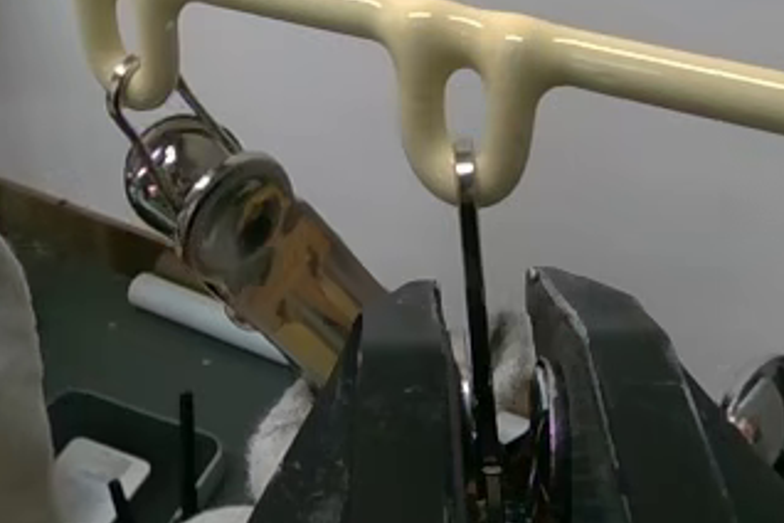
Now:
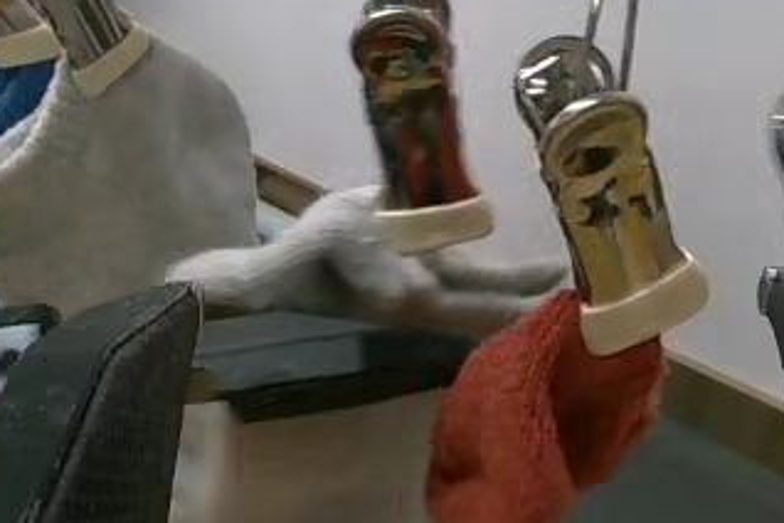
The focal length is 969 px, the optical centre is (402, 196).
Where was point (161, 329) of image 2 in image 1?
on the gripper
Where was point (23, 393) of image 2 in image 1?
on the gripper
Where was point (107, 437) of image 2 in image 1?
on the gripper
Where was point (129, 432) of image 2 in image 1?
on the gripper
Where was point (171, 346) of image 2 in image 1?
on the gripper
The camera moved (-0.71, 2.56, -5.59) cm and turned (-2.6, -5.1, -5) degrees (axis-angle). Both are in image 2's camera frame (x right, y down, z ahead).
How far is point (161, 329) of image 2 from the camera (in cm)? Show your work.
Match in image 1: it moves with the camera, so can't triangulate
Depth by eye ≈ 9.3 cm
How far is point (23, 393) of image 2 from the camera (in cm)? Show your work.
Match in image 1: it moves with the camera, so can't triangulate
Depth by eye ≈ 7.8 cm
